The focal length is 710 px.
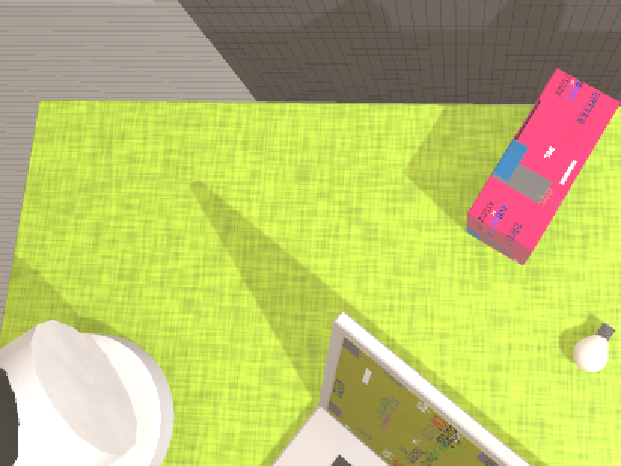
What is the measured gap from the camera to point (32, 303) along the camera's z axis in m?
0.663

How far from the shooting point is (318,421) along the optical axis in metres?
0.581

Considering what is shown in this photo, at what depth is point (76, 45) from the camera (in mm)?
1516

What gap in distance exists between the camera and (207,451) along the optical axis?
60.8cm

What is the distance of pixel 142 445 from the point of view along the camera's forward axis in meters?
0.584

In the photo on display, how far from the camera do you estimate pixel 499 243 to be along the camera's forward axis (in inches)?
21.54
